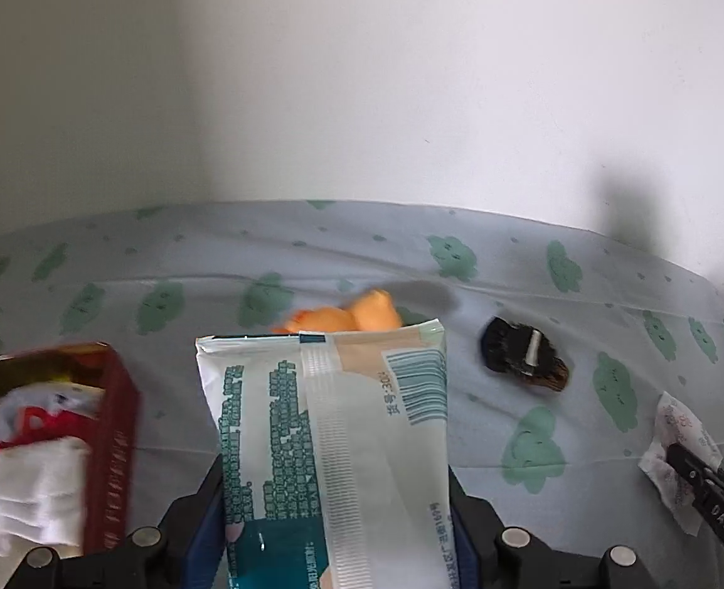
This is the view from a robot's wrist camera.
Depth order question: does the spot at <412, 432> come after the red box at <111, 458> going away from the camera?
no

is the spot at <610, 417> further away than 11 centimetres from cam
yes

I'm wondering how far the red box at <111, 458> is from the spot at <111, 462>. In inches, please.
Roughly 0.1 inches.

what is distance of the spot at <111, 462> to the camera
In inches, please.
Somewhere near 6.8 inches.

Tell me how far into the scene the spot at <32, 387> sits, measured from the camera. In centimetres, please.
Approximately 18.8 centimetres.

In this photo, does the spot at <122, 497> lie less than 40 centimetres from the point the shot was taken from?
yes

